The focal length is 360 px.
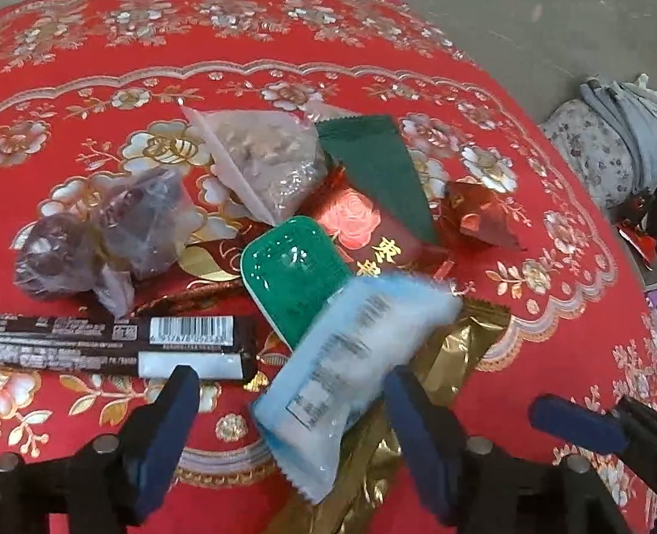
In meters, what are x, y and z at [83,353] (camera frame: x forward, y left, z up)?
(0.112, 0.093, -0.033)

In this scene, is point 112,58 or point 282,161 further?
point 112,58

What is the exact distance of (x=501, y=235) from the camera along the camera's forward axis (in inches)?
7.63

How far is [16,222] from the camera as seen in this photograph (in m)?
0.135

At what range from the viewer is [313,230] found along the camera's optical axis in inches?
5.85

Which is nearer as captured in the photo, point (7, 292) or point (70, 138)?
point (7, 292)

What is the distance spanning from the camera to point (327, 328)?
0.126m

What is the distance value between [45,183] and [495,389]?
27.3cm

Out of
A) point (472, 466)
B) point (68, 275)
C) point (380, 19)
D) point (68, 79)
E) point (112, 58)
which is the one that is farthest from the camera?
point (380, 19)

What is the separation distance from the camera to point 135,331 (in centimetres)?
12.2

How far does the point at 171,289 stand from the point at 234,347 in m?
0.035

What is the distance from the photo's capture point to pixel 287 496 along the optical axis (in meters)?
0.121

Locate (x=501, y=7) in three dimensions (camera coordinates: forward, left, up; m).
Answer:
(0.601, -0.410, 0.584)

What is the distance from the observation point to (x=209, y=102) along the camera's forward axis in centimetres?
22.0

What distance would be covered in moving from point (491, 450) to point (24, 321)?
16.8 cm

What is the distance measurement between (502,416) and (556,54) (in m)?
1.098

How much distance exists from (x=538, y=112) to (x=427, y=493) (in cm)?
129.4

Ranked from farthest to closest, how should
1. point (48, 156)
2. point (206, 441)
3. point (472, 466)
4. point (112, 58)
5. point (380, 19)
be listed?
point (380, 19)
point (112, 58)
point (48, 156)
point (206, 441)
point (472, 466)

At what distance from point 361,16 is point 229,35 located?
219mm

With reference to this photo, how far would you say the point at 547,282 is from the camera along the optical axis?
23.4 centimetres

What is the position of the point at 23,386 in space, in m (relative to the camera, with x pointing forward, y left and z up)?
(0.103, 0.123, -0.049)

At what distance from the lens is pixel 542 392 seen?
18.4 cm
